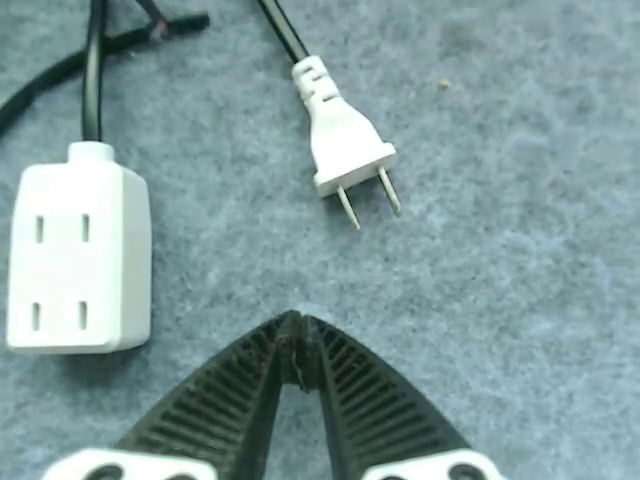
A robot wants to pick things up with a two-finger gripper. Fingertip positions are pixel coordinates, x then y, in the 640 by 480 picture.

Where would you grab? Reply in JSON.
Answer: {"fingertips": [[82, 133], [121, 372]]}

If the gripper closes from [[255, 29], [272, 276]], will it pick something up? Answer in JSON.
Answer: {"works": false, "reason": "misses"}

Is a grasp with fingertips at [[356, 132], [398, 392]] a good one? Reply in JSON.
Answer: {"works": false, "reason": "finger_hits_object"}

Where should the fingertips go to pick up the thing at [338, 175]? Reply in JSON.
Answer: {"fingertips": [[233, 176], [460, 126]]}

